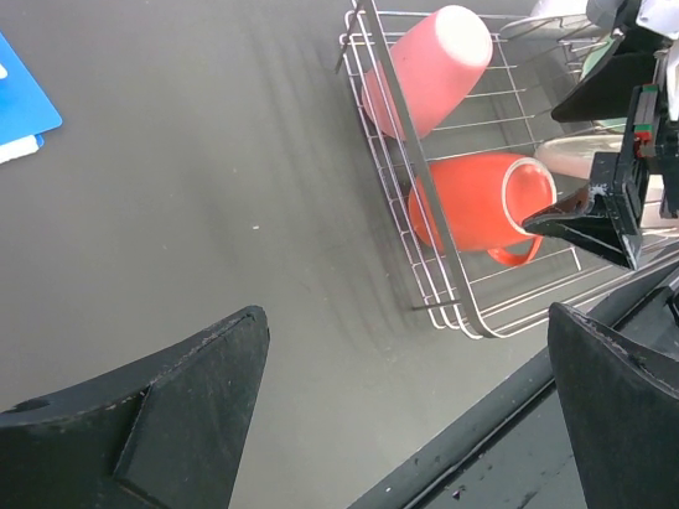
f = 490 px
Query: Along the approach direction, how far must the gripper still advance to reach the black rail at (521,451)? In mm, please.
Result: 69 mm.
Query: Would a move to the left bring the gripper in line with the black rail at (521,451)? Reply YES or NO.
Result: NO.
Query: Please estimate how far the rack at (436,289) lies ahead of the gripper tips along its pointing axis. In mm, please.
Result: 185 mm.
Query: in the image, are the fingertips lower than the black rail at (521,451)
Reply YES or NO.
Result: NO.
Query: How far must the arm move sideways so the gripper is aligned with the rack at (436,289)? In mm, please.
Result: Right: 29 mm.
